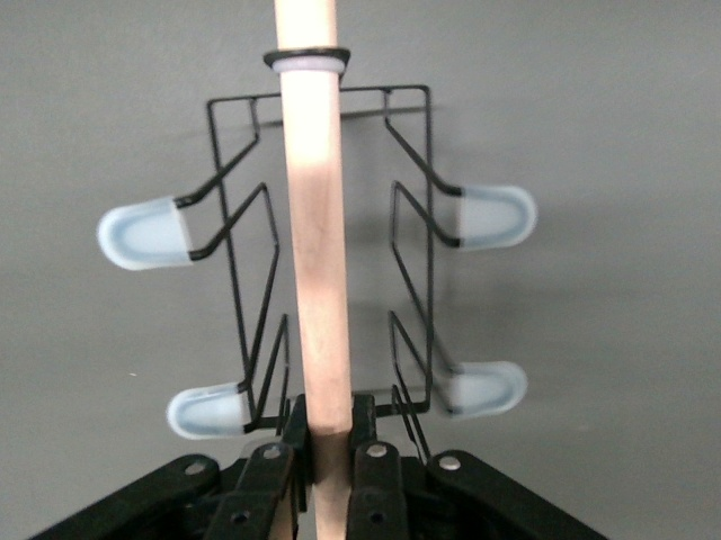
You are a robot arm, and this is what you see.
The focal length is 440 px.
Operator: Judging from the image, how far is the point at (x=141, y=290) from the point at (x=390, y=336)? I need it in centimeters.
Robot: Just about 20.7 cm.
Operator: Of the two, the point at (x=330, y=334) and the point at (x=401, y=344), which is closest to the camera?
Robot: The point at (x=330, y=334), it seems.
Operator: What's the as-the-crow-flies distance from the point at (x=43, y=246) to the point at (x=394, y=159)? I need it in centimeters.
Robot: They're about 28.8 cm apart.
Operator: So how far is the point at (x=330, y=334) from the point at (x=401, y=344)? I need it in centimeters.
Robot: Straight line: 24.5 cm.
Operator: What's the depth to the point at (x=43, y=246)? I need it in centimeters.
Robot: Roughly 34.7 cm from the viewpoint.
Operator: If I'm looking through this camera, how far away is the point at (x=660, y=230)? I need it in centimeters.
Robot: Estimated at 33.1 cm.
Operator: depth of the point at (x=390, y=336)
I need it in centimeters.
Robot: The point at (x=390, y=336) sits about 36.0 cm away.
